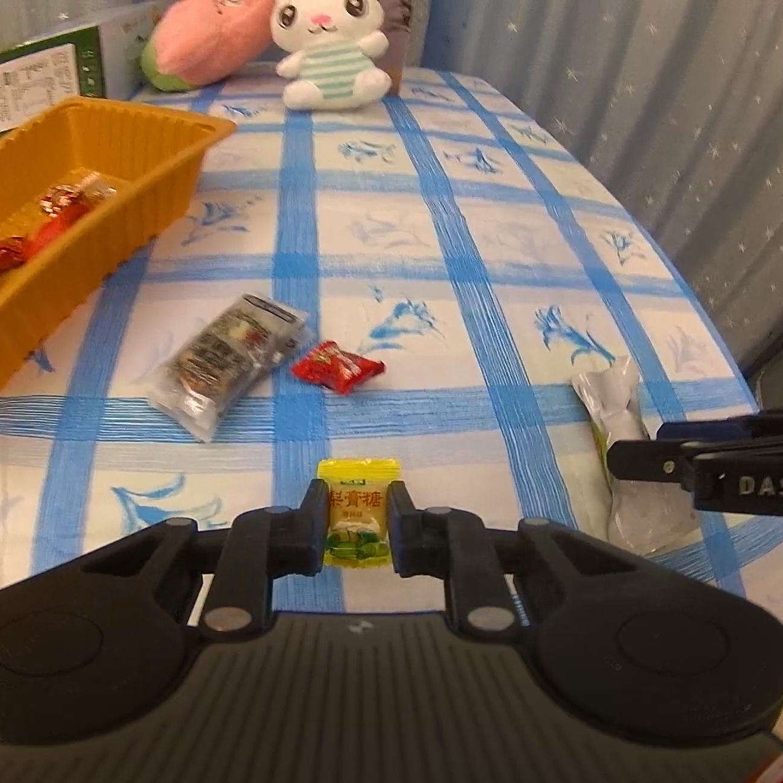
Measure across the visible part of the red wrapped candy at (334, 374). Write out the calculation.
Physical size ≈ 2.0 cm
Edge pixels: (329, 388), (345, 351)
Apparent size = √((345 − 329)² + (388 − 351)²) = 40 px
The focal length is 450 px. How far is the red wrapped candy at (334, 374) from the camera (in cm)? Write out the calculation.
Distance from the camera = focal length × physical size ÷ apparent size = 450 × 2.0 ÷ 40 = 22.5 cm
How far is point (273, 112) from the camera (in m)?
0.42
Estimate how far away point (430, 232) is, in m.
0.32
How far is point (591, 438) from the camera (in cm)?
22.9
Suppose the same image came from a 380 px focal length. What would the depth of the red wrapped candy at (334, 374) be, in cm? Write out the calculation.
Distance from the camera = focal length × physical size ÷ apparent size = 380 × 2.0 ÷ 40 = 19.0 cm
